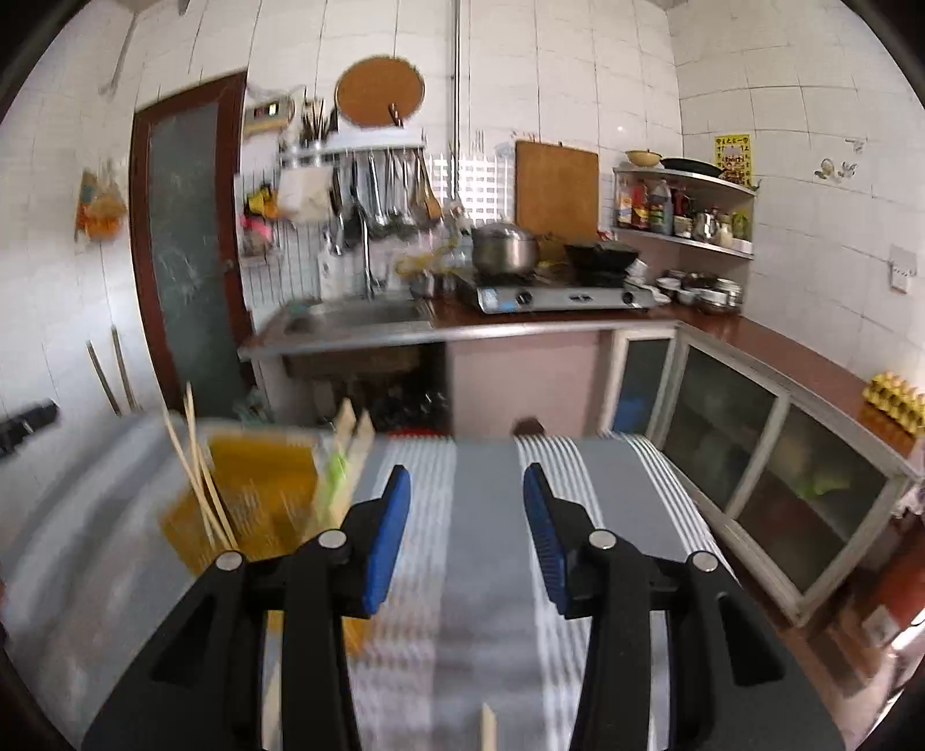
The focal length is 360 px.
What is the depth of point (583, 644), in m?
0.23
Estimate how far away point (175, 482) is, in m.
0.37
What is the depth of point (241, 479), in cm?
24.3
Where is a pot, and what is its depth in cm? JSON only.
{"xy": [502, 246], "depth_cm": 111.3}
